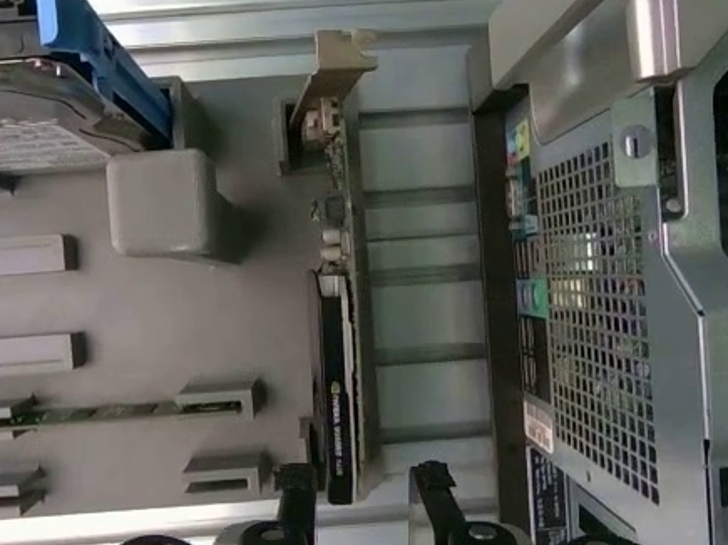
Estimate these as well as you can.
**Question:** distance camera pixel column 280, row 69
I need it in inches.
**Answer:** 13.0 in

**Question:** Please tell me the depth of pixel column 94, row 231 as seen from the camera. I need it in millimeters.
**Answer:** 315 mm

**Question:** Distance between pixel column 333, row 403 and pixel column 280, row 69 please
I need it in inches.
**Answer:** 6.9 in

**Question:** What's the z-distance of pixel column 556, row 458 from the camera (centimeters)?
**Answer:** 27.7 cm

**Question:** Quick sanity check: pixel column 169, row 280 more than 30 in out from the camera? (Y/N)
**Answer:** N

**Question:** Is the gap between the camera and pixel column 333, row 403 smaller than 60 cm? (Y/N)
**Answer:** Y

